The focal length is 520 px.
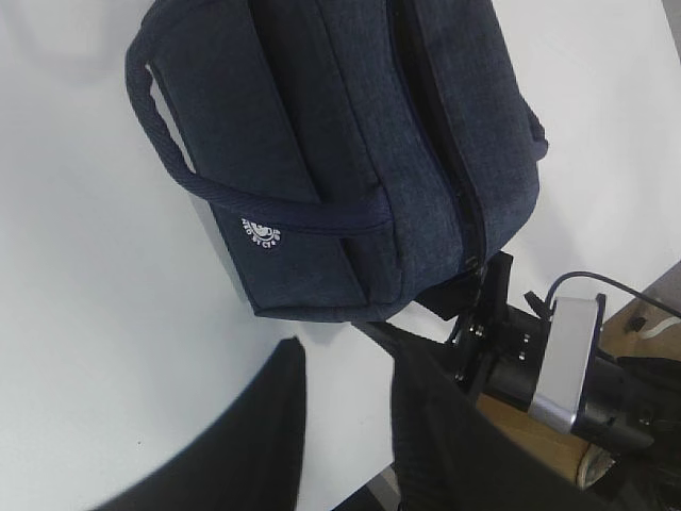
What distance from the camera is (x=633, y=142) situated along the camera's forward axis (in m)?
0.64

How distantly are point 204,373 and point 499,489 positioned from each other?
0.33 m

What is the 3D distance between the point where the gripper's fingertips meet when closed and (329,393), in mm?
309

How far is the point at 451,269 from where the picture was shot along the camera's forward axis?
271mm

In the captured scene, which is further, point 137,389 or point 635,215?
point 635,215

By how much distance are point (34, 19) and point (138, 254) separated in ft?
0.53

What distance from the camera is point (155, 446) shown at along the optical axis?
35.0 cm

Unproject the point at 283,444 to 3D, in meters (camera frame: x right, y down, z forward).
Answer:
(-0.009, 0.031, 0.080)

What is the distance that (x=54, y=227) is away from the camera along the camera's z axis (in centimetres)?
33.0

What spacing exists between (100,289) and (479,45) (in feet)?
0.89

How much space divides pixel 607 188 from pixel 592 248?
2.98 inches

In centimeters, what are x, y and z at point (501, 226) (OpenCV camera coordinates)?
(9.1, -0.7, 29.5)

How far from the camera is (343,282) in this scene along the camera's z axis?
274 millimetres

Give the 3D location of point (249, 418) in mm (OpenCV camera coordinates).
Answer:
(-14, 28, 83)

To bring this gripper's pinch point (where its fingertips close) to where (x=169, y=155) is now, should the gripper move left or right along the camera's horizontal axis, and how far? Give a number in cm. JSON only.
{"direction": "left", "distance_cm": 8.9}

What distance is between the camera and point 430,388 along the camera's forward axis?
93 mm

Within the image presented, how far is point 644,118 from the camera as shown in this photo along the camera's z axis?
2.148ft

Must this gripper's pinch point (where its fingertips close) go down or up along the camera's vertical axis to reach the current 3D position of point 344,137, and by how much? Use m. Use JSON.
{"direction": "up", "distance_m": 0.080}

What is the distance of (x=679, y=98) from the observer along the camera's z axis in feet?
2.29

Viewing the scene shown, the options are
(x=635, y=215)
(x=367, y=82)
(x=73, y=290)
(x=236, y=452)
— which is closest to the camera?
(x=236, y=452)

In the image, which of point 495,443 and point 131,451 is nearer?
point 495,443

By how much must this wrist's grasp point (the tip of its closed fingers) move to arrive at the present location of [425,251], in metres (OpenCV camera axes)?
(0.038, -0.029, 0.131)

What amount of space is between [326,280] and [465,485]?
22.1 centimetres

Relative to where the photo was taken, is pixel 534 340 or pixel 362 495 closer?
pixel 534 340

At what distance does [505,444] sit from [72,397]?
12.69 inches

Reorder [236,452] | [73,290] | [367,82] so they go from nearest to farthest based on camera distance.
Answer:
1. [236,452]
2. [367,82]
3. [73,290]

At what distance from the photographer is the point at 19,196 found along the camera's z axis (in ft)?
1.06
